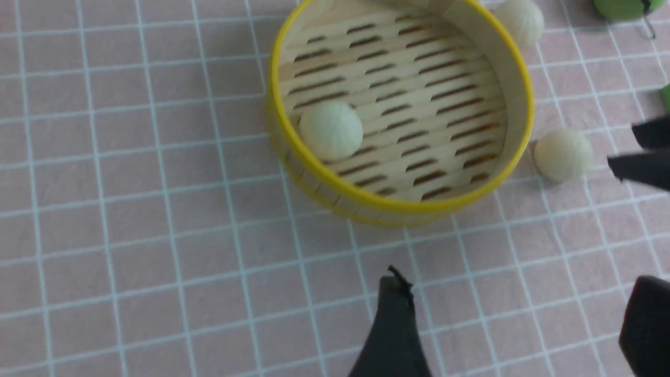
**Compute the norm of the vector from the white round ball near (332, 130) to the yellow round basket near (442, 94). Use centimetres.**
13.0 centimetres

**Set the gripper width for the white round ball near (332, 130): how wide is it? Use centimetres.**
4.9 centimetres

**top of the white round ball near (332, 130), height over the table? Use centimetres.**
6.5 centimetres

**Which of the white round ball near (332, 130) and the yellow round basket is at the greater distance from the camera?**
The yellow round basket

